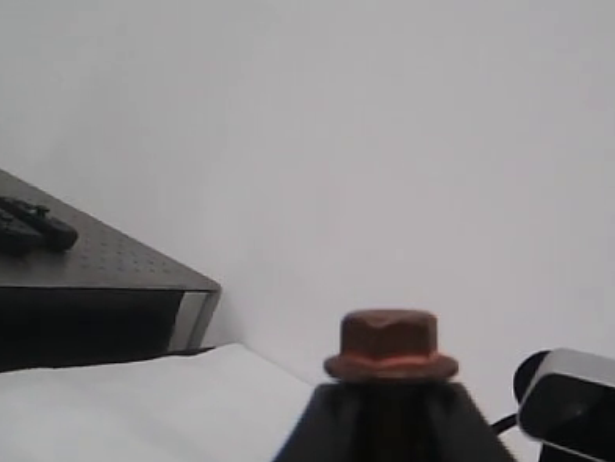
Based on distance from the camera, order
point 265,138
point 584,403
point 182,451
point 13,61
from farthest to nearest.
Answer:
point 13,61 > point 265,138 > point 182,451 > point 584,403

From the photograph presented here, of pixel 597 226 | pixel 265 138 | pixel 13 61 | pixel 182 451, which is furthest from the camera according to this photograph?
pixel 13 61

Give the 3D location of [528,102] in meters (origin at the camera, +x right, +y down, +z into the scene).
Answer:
(0.220, -0.128, 0.756)

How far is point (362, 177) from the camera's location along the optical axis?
2.757 feet

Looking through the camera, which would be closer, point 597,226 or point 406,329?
point 406,329

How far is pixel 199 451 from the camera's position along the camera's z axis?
60.9 cm

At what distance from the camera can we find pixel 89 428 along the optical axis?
1.913ft

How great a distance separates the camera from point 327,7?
870 mm

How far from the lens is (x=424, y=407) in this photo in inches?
4.14

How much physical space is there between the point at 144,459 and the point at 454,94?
0.464 metres

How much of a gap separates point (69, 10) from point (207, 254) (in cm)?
39.2

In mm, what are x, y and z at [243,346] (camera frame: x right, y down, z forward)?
(-74, 134, 908)

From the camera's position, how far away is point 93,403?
2.054 ft

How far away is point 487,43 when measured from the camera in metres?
0.778

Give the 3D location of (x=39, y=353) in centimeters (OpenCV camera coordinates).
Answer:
(-23.4, 10.7, 71.0)

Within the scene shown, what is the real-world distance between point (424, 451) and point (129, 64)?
0.966 m

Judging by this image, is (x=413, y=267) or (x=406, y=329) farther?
(x=413, y=267)

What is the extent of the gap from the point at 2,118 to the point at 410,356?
1109 millimetres

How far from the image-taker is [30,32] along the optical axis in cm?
109.4

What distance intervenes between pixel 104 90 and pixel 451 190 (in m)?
0.492

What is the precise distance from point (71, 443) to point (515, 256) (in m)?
0.437

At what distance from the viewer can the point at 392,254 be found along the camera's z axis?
820mm
